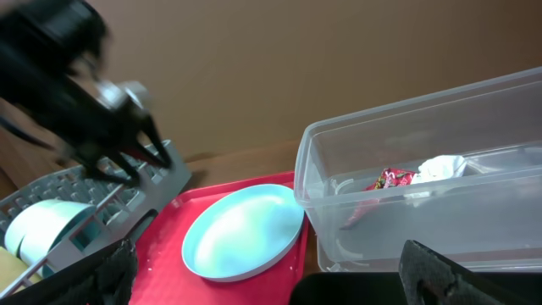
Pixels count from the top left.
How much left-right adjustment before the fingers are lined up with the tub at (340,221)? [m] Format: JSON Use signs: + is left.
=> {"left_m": -0.07}
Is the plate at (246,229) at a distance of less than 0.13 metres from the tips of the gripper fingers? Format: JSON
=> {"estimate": false}
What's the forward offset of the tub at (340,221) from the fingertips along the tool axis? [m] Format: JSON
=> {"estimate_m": 0.14}
